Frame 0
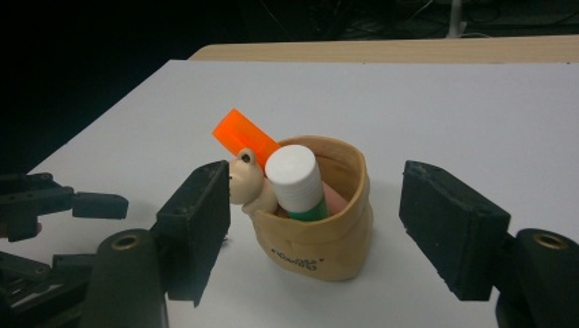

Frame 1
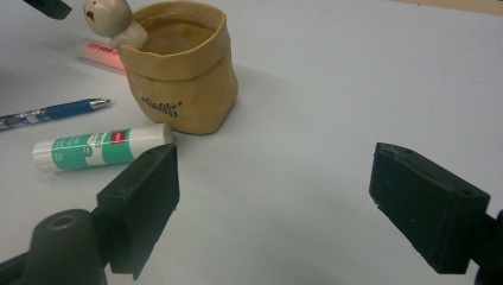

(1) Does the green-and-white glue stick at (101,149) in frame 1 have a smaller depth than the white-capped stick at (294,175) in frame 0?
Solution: No.
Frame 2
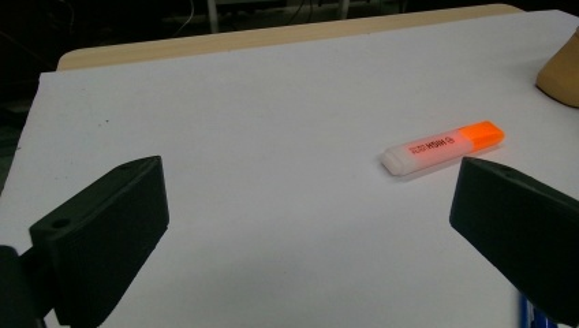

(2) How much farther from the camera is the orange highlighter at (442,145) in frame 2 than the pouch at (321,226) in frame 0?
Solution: 3.7 inches.
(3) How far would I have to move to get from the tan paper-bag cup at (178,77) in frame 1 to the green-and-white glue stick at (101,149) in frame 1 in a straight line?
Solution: About 3.1 inches.
